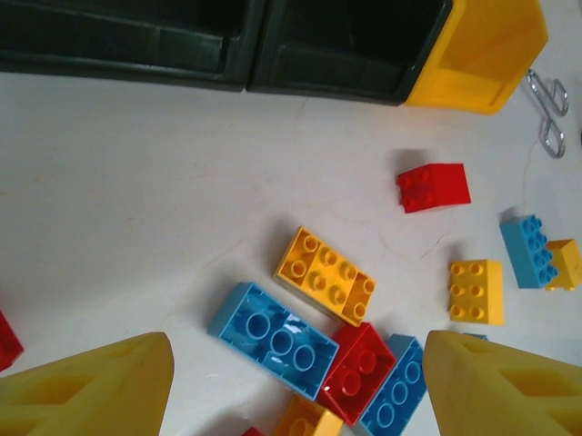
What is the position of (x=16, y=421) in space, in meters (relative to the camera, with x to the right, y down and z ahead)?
(-0.046, 0.034, 0.059)

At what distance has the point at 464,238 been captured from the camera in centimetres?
30.6

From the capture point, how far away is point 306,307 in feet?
0.713

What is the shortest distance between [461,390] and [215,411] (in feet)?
0.477

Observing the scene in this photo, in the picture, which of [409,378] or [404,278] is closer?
[409,378]

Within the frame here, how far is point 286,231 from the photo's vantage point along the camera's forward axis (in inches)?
8.65

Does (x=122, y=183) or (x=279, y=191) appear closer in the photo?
(x=122, y=183)

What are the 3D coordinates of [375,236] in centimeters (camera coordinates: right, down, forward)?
(6.0, 1.4, 25.5)

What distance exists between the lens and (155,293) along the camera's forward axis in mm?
176

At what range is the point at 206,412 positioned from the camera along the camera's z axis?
0.179 meters

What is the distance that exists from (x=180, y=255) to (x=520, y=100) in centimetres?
41.1

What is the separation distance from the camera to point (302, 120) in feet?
0.788

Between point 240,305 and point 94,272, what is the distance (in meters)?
0.070

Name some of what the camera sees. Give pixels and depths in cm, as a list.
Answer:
- metal clip (545, 109): 42.3 cm

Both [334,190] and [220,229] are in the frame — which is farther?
[334,190]

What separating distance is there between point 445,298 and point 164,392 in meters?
0.247

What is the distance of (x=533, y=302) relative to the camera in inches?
13.54

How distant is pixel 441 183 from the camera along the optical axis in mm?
253
